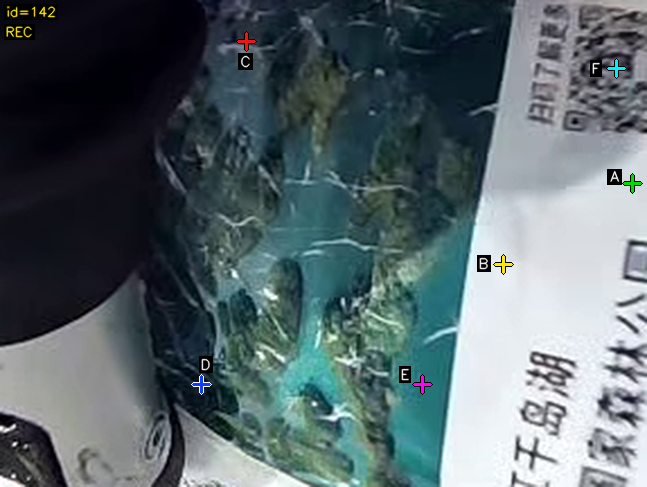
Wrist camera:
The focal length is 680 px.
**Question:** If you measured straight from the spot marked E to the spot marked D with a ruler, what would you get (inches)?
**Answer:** 1

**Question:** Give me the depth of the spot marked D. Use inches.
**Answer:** 3

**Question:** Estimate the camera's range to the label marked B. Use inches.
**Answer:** 3

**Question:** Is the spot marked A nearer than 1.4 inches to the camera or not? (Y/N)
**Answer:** N.

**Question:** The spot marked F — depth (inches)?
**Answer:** 3

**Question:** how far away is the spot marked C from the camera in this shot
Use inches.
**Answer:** 3

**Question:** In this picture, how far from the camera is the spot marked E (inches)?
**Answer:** 3

